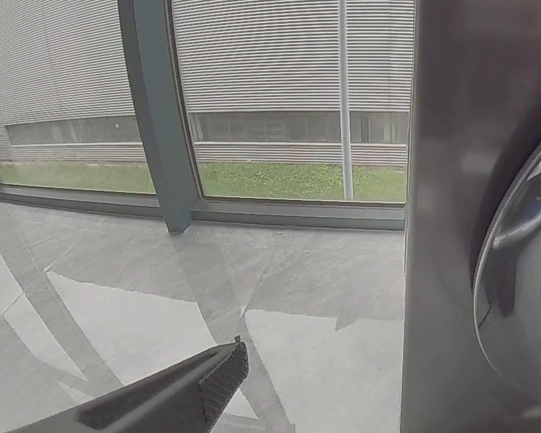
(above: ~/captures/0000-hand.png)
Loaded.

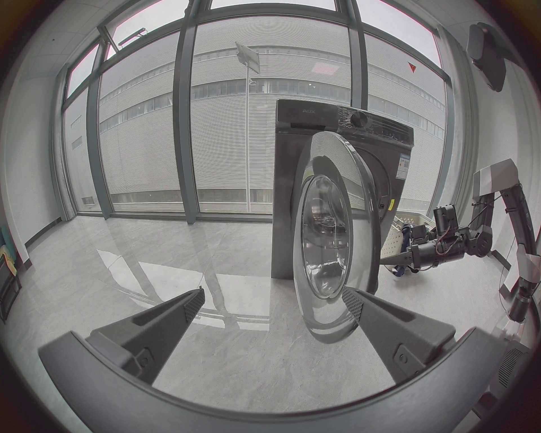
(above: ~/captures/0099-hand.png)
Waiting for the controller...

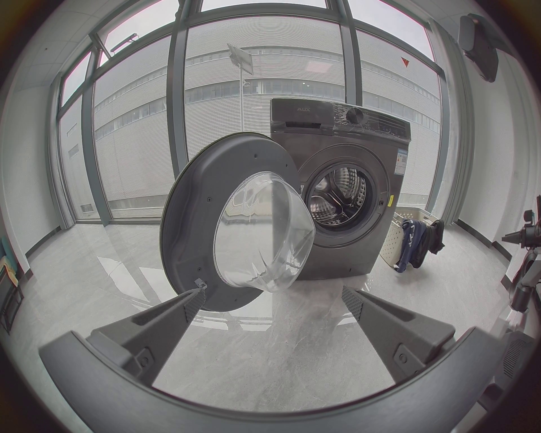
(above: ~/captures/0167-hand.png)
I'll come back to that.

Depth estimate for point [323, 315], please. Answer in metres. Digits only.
0.572
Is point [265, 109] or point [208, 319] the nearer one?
point [208, 319]
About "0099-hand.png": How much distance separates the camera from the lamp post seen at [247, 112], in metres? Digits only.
1.048
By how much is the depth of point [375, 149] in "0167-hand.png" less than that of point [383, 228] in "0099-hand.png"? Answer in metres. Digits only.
0.151
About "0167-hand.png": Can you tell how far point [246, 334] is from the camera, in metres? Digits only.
0.504
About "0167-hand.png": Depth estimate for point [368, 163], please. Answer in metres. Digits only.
0.486
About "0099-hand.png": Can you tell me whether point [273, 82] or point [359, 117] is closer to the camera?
point [359, 117]
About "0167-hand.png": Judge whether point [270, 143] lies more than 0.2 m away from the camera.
Yes
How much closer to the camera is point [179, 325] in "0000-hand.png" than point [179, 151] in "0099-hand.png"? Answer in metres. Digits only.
0.137
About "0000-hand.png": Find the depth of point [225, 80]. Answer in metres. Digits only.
1.085
